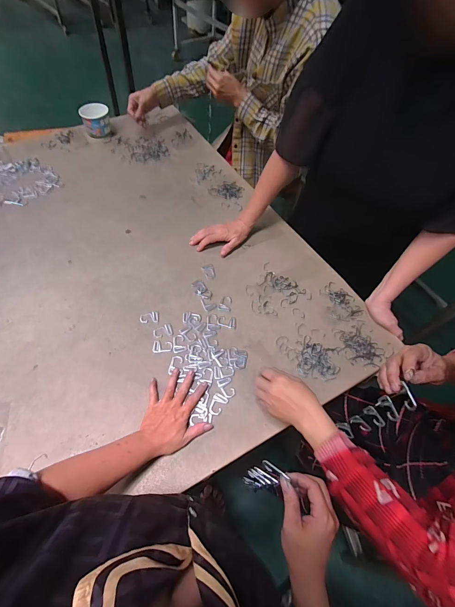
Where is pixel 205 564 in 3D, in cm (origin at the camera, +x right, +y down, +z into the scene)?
(-1.9, 22.7, 24.1)

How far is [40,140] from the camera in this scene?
3.605 ft

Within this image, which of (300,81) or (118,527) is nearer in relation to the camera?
(118,527)

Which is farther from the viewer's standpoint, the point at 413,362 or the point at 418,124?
the point at 418,124

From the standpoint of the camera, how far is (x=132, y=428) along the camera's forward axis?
0.543 metres

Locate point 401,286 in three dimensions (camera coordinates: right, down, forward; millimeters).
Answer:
(387, -34, 700)

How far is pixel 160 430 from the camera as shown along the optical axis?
0.513 metres

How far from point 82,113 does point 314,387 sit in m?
1.156

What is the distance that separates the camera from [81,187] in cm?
95.8

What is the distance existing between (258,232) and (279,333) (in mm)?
324

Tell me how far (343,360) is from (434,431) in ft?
0.684

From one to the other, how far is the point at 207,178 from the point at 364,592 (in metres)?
1.694

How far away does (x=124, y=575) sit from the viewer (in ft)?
0.614

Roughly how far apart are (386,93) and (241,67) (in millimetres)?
713

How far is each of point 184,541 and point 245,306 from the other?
51.4 cm

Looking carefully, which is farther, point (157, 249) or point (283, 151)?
point (157, 249)

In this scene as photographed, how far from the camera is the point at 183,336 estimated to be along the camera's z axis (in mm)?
664

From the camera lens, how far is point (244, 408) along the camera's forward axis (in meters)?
0.585

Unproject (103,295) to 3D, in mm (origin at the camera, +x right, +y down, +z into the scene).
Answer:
(-304, -16, 718)

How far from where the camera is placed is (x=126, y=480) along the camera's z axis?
0.497 meters

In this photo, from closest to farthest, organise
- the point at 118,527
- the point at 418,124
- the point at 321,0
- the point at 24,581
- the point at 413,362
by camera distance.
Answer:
the point at 24,581, the point at 118,527, the point at 413,362, the point at 418,124, the point at 321,0

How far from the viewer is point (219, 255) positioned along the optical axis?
811 mm

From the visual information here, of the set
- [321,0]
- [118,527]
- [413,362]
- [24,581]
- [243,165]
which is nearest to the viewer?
[24,581]
